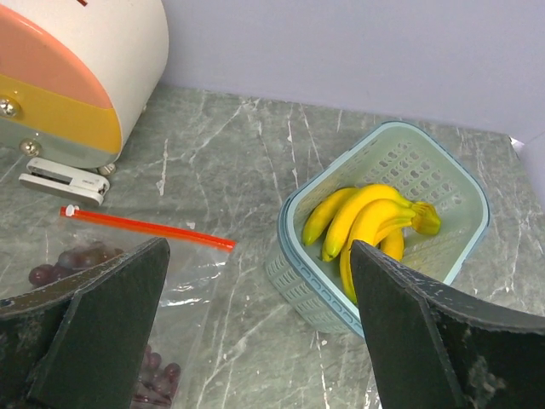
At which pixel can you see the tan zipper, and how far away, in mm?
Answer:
tan zipper not visible
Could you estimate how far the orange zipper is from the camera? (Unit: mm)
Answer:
362
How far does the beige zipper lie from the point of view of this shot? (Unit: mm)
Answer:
not visible
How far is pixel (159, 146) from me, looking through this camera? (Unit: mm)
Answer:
541
